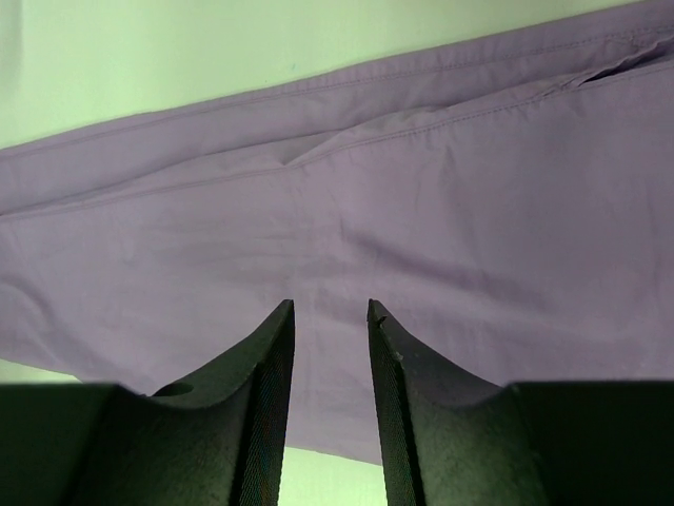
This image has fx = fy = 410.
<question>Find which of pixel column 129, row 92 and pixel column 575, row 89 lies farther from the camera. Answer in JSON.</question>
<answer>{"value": "pixel column 129, row 92"}</answer>
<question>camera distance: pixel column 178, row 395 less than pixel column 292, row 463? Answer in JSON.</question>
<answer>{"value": true}</answer>
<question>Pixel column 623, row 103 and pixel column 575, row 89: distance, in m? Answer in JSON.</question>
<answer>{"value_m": 0.022}</answer>
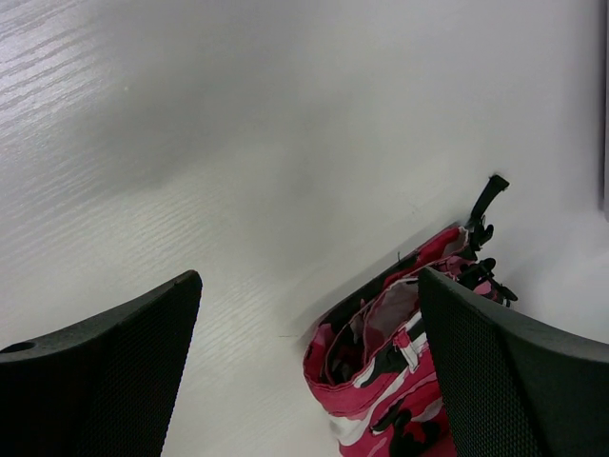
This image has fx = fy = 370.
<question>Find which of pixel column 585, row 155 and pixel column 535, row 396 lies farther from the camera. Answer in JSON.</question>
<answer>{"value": "pixel column 585, row 155"}</answer>
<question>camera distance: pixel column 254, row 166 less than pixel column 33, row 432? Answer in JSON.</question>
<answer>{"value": false}</answer>
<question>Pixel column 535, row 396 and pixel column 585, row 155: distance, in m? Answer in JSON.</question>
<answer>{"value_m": 0.337}</answer>
